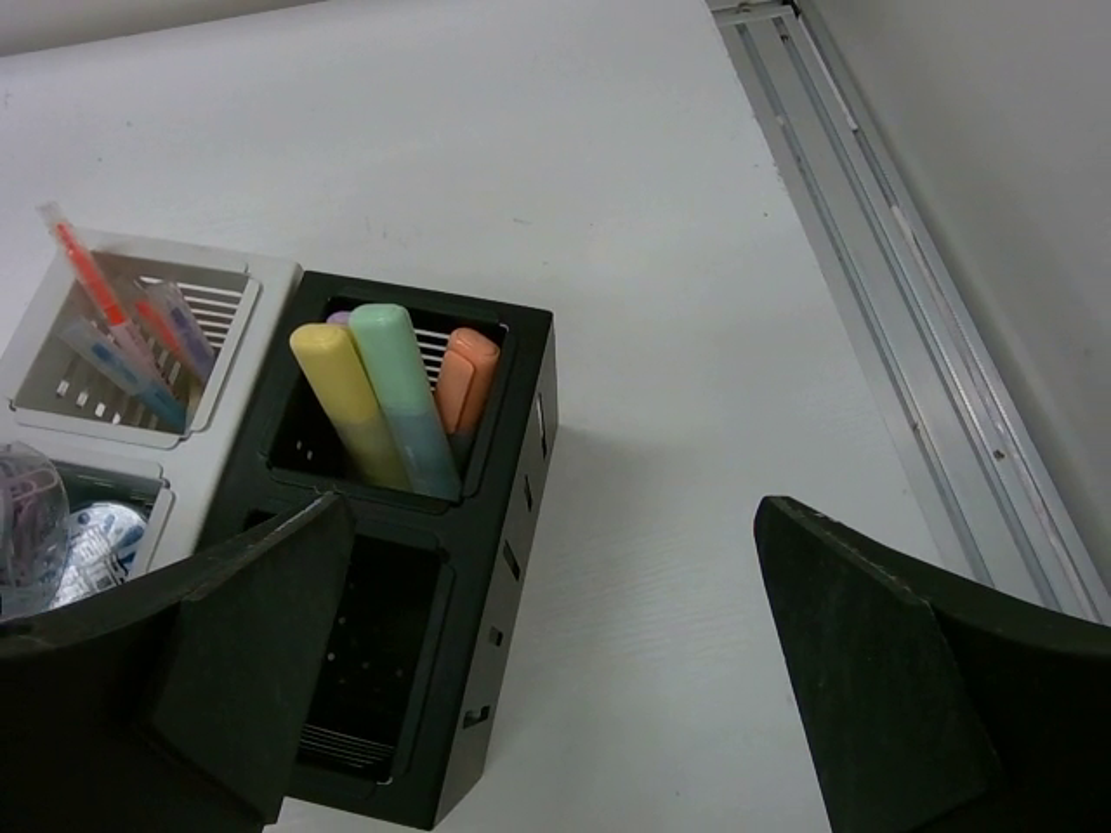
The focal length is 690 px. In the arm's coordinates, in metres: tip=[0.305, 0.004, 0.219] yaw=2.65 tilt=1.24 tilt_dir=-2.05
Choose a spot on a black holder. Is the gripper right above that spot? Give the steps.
Black holder: at (457, 580)
Where the gripper would land: (567, 615)
Gap right in the picture ~ -0.035 m
Gap up in the picture ~ -0.002 m
Picture right, in the arm's axes = (cos(yaw), sin(yaw)) = (cos(2.65), sin(2.65)) = (-0.882, 0.472)
Picture up, in the arm's axes = (-sin(yaw), cos(yaw)) = (-0.472, -0.882)
Move = gap right * picture right + gap up * picture up = -0.035 * (-0.882, 0.472) + (-0.002) * (-0.472, -0.882) = (0.032, -0.015) m
Target = tip + move = (0.305, 0.004) + (0.032, -0.015) = (0.337, -0.011) m
Distance to move = sqrt(0.032**2 + (-0.015)**2) = 0.035 m
Lined up (within 0.02 m)? 0.035 >= 0.02, so no
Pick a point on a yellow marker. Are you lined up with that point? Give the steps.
Yellow marker: at (322, 347)
Where the gripper would land: (567, 615)
Gap right in the picture ~ -0.087 m
Gap up in the picture ~ 0.079 m
Picture right, in the arm's axes = (cos(yaw), sin(yaw)) = (cos(2.65), sin(2.65)) = (-0.882, 0.472)
Picture up, in the arm's axes = (-sin(yaw), cos(yaw)) = (-0.472, -0.882)
Move = gap right * picture right + gap up * picture up = -0.087 * (-0.882, 0.472) + 0.079 * (-0.472, -0.882) = (0.039, -0.111) m
Target = tip + move = (0.305, 0.004) + (0.039, -0.111) = (0.344, -0.107) m
Distance to move = sqrt(0.039**2 + (-0.111)**2) = 0.118 m
Lined up (within 0.02 m)? 0.118 >= 0.02, so no
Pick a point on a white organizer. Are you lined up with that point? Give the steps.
White organizer: at (66, 412)
Where the gripper would land: (567, 615)
Gap right in the picture ~ -0.210 m
Gap up in the picture ~ 0.072 m
Picture right, in the arm's axes = (cos(yaw), sin(yaw)) = (cos(2.65), sin(2.65)) = (-0.882, 0.472)
Picture up, in the arm's axes = (-sin(yaw), cos(yaw)) = (-0.472, -0.882)
Move = gap right * picture right + gap up * picture up = -0.210 * (-0.882, 0.472) + 0.072 * (-0.472, -0.882) = (0.151, -0.163) m
Target = tip + move = (0.305, 0.004) + (0.151, -0.163) = (0.456, -0.159) m
Distance to move = sqrt(0.151**2 + (-0.163)**2) = 0.222 m
Lined up (within 0.02 m)? 0.222 >= 0.02, so no
